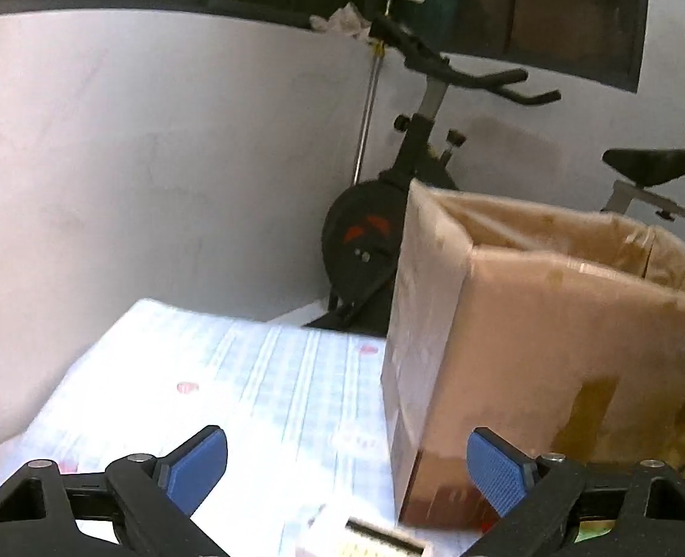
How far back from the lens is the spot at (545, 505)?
Roughly 2.8 in.
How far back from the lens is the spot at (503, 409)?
Roughly 10.2 in.
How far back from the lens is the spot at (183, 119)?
Roughly 41.8 in.
